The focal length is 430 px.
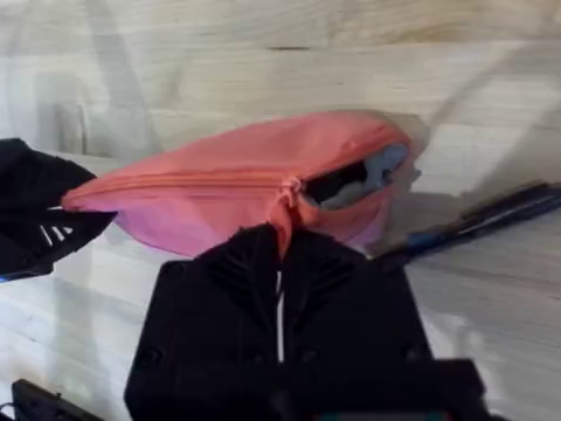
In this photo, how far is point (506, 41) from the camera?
9.03 inches

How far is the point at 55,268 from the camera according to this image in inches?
17.88

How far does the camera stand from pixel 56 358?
1.592 ft

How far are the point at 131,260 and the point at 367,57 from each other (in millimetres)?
274

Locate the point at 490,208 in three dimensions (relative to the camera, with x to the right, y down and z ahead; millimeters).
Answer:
(119, -1, 244)

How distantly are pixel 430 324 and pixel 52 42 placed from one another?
0.404 metres

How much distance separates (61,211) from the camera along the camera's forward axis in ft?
0.916

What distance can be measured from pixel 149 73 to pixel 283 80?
4.89 inches

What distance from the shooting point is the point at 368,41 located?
263 millimetres

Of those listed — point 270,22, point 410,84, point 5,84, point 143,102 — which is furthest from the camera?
point 5,84

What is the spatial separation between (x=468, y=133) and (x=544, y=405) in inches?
6.57

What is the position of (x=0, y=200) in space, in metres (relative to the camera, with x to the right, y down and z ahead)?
(-0.177, -0.006, 0.268)

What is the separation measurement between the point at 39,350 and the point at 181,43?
0.396 metres

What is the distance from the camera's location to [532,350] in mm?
253

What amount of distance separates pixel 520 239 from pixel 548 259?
1.8 centimetres

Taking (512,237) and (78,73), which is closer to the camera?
(512,237)

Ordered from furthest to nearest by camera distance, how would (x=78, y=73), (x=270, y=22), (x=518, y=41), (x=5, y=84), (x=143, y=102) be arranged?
(x=5, y=84)
(x=78, y=73)
(x=143, y=102)
(x=270, y=22)
(x=518, y=41)

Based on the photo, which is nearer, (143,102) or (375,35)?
(375,35)

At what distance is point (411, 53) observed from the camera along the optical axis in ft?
0.828

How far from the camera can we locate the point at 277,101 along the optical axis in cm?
29.8

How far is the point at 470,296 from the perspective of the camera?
0.263m

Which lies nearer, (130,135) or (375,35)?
(375,35)

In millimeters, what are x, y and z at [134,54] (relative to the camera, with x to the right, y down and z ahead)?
(-121, -129, 351)
